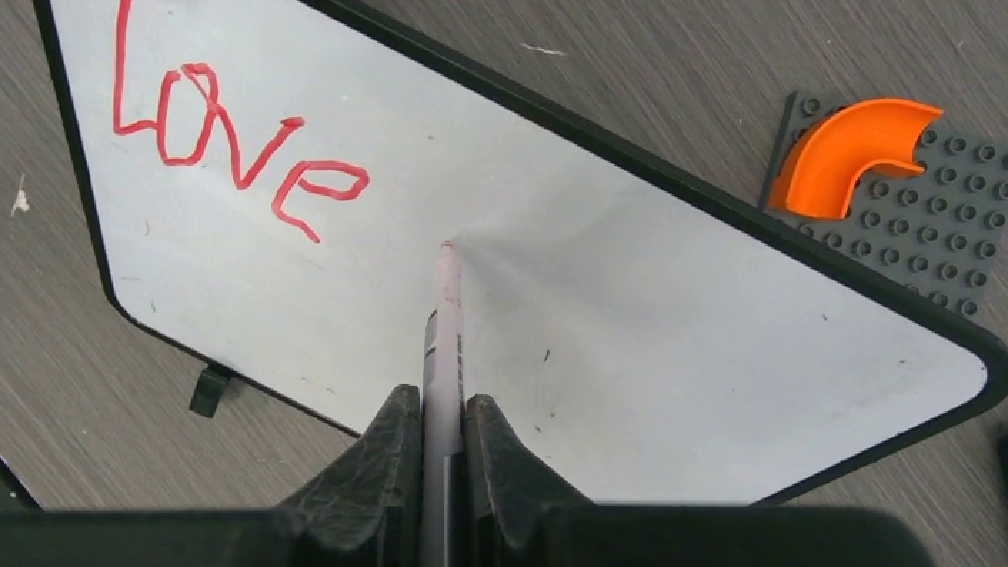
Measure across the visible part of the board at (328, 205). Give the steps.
Actual size: about 30.3 cm
Edge pixels: (52, 62), (840, 471)
Apparent size = sqrt((840 - 52)^2 + (471 - 62)^2) = 888 px
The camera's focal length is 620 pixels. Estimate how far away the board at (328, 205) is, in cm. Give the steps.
Distance from the camera = focal length * actual size / apparent size = 620 * 30.3 / 888 = 21.2 cm
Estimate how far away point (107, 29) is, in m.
0.180
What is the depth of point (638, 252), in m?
0.179
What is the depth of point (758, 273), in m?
0.173
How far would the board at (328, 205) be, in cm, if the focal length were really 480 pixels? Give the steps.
Distance from the camera = focal length * actual size / apparent size = 480 * 30.3 / 888 = 16.4 cm
